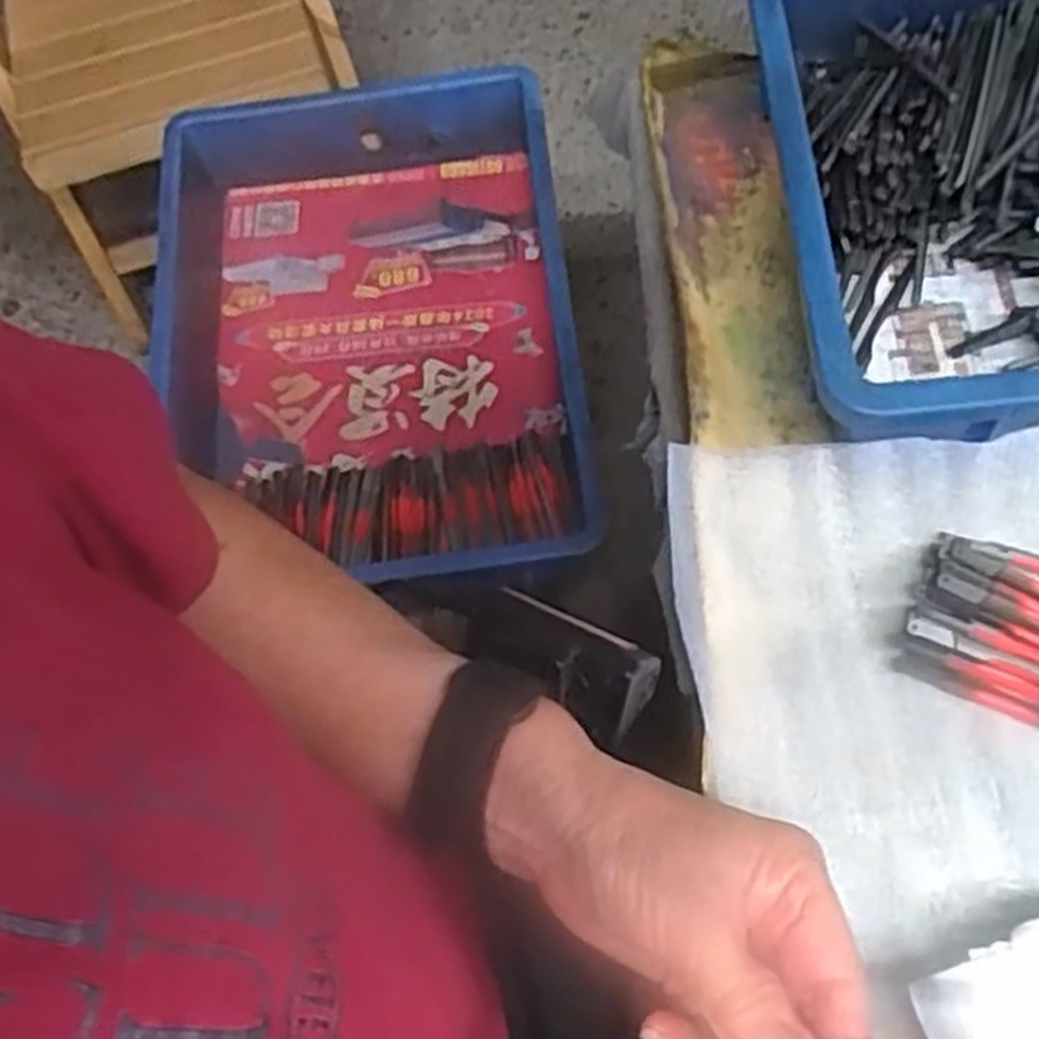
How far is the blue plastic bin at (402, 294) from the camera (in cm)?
75.8
